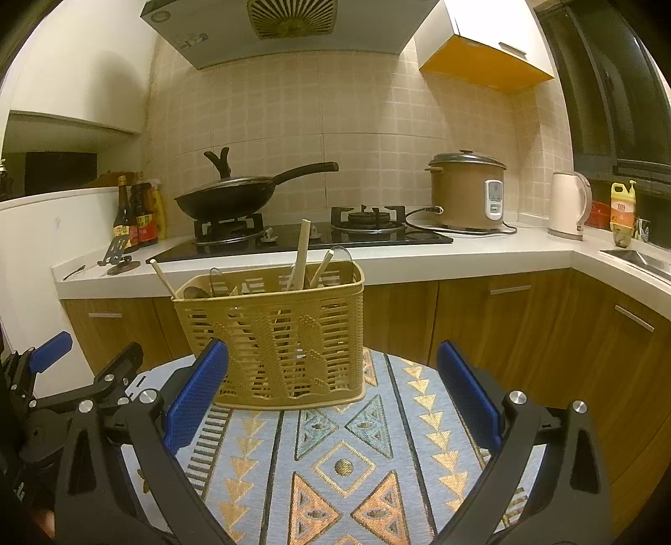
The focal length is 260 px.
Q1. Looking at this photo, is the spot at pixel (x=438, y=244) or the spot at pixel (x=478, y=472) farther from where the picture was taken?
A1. The spot at pixel (x=438, y=244).

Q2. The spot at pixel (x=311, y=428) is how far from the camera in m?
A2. Approximately 0.233m.

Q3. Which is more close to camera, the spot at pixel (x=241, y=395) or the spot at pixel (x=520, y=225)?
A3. The spot at pixel (x=241, y=395).

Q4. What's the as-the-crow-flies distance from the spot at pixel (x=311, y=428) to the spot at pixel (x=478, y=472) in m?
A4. Approximately 0.175m.

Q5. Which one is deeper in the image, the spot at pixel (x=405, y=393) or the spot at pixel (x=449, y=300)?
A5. The spot at pixel (x=449, y=300).

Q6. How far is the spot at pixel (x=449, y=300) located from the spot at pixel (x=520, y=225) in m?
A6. Approximately 0.710m.

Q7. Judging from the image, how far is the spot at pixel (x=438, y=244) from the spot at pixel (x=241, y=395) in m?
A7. Approximately 0.473m.

